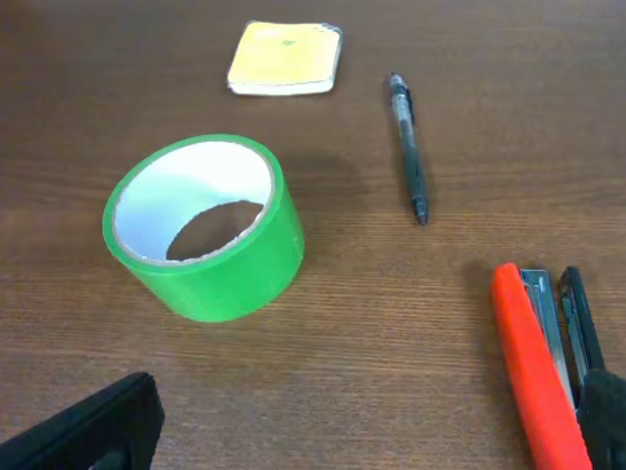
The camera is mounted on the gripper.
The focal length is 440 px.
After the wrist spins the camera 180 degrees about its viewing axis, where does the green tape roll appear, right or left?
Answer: right
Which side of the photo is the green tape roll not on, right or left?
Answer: right
